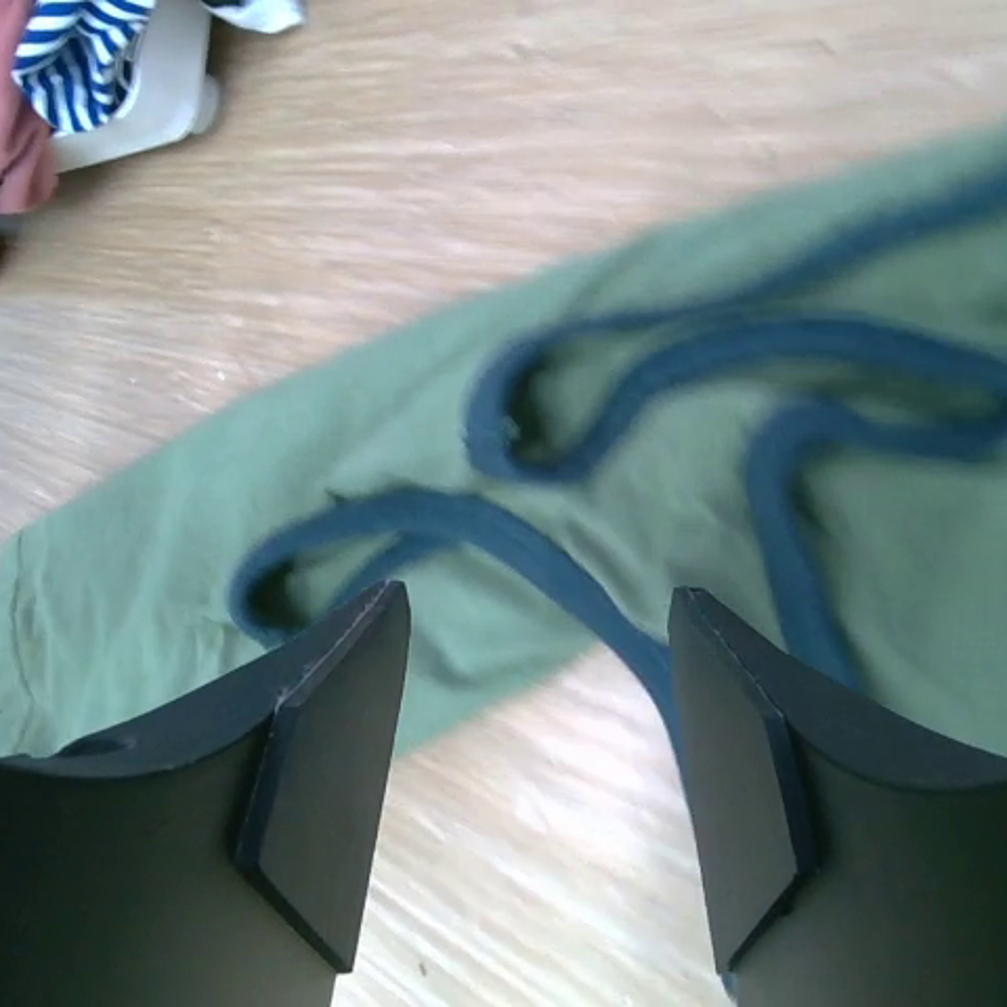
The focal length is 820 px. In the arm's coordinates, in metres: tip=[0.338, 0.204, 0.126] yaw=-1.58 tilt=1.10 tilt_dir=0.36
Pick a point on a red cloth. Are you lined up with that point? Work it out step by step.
Red cloth: pixel (30, 168)
Going straight down, the gripper lands at: (756, 598)
Error right in the image ≈ -0.362 m
Error up in the image ≈ 0.216 m
Image right, in the arm's axes = (cos(yaw), sin(yaw)) = (cos(-1.58), sin(-1.58)) = (-0.009, -1.000)
Image up, in the arm's axes = (-sin(yaw), cos(yaw)) = (1.000, -0.009)
Move = error right · image right + error up · image up = -0.362 · (-0.009, -1.000) + 0.216 · (1.000, -0.009) = (0.219, 0.360) m
Target = tip + move = (0.338, 0.204) + (0.219, 0.360) = (0.557, 0.564) m
Length of the move = √(0.219² + 0.360²) = 0.421 m
Lined up (within 0.02 m)? 0.421 ≥ 0.02, so no
